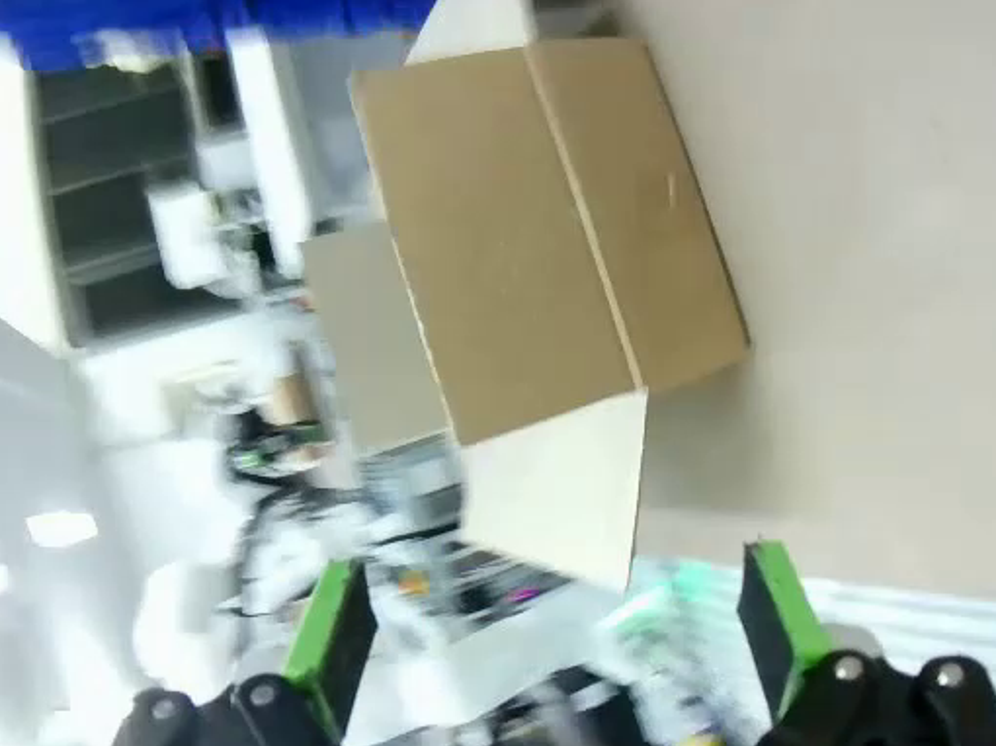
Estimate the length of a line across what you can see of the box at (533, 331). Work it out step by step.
Actual size ≈ 36.0 cm
Edge pixels: (455, 58), (605, 582)
Apparent size = √((605 - 455)² + (582 - 58)²) = 545 px
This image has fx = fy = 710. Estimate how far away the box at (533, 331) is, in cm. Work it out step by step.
Distance from the camera = focal length · actual size / apparent size = 710 · 36.0 / 545 = 46.9 cm
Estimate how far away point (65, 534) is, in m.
3.750
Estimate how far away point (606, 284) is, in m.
0.439
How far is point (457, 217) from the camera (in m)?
0.436
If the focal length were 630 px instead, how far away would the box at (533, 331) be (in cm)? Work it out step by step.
Distance from the camera = focal length · actual size / apparent size = 630 · 36.0 / 545 = 41.6 cm
